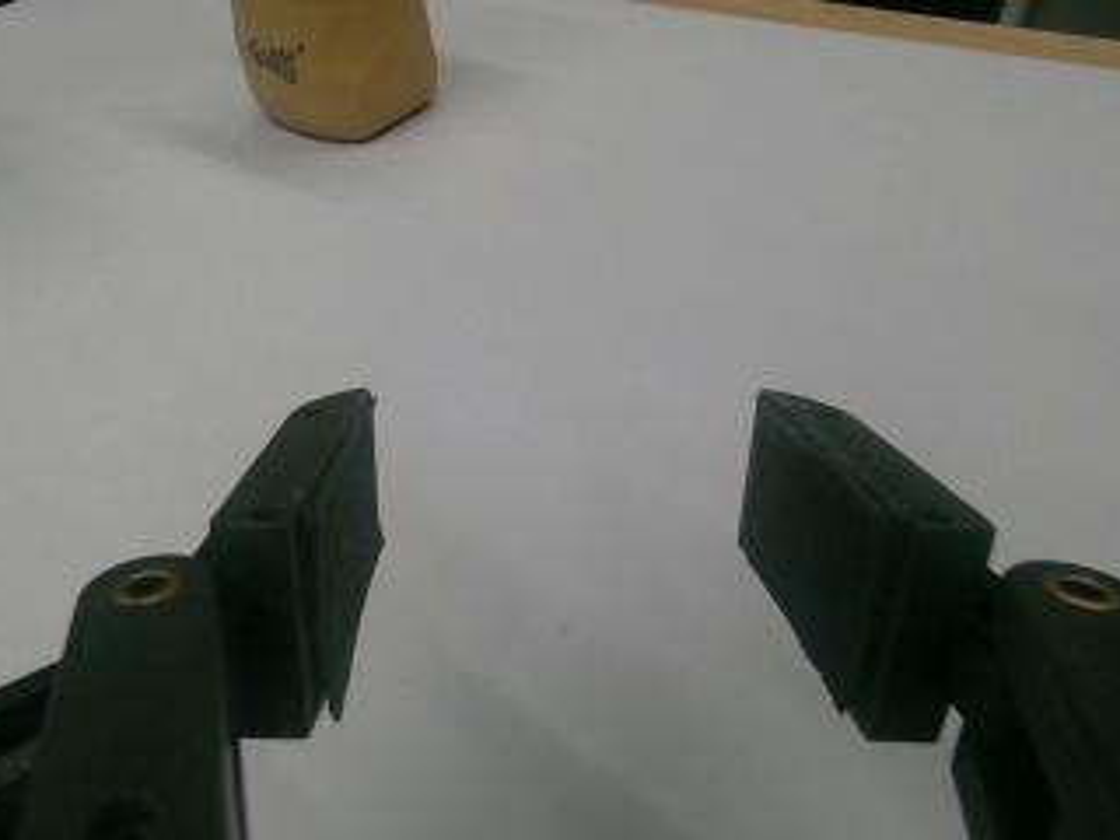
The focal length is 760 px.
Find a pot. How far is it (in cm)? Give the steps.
Position in the image: (334, 57)
Opposite edges: (246, 71), (435, 71)
Size in the image = 435 − 246 = 189 px
True size ≈ 7.7 cm
Depth = focal length × true size ÷ size in the image = 760 × 7.7 ÷ 189 = 31.0 cm
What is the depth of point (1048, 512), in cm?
16.1
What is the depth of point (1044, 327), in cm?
20.0
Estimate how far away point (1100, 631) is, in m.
0.064
